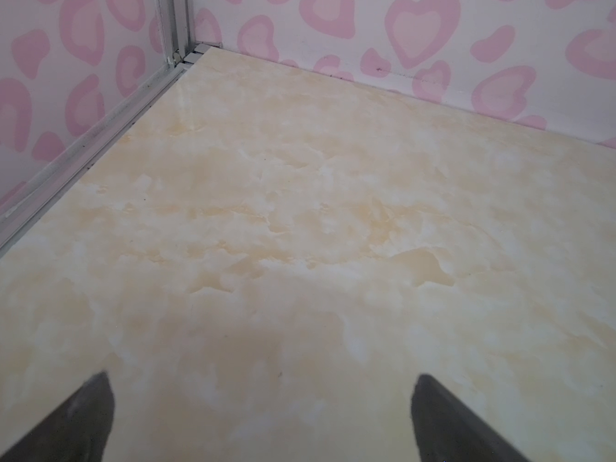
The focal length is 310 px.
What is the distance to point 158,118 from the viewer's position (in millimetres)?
274

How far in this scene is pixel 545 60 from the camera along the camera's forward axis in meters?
0.365

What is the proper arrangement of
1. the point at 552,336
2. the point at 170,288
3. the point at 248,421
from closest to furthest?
the point at 248,421 < the point at 170,288 < the point at 552,336

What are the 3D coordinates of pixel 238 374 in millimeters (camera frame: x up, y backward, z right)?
(-72, -167, -39)

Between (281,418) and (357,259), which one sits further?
(357,259)

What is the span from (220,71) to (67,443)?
35.7cm

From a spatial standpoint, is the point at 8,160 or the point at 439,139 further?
the point at 439,139

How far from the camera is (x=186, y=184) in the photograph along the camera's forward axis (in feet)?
0.771

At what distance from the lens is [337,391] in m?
0.175

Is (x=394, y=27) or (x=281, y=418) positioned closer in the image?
(x=281, y=418)

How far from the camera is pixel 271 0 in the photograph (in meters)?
0.361

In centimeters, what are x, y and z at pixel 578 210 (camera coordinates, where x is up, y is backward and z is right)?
(1.7, -30.5, 22.6)

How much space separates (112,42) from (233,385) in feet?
1.147

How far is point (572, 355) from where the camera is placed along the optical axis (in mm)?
220

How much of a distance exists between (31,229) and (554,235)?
39.4cm

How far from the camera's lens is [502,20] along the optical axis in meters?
0.346

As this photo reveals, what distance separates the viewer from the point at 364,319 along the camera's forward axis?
7.96 inches

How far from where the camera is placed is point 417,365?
19.3cm

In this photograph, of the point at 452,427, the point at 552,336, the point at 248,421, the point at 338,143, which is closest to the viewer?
the point at 452,427

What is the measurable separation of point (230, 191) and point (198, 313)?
9.7cm

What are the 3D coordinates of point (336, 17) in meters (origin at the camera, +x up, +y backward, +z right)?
(0.236, -0.364, 0.031)

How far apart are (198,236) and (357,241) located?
4.54 inches

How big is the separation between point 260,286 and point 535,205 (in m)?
0.252
